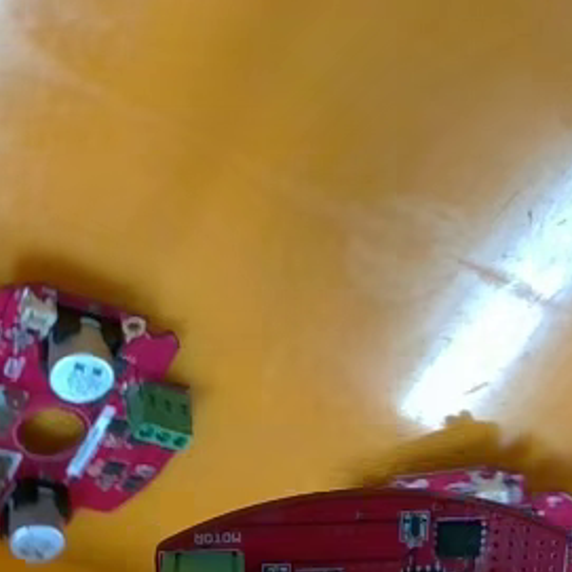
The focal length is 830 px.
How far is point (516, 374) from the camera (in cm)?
23.9
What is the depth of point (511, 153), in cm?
20.2
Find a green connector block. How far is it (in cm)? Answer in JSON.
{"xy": [153, 412], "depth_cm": 22.0}
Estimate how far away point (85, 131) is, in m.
0.194
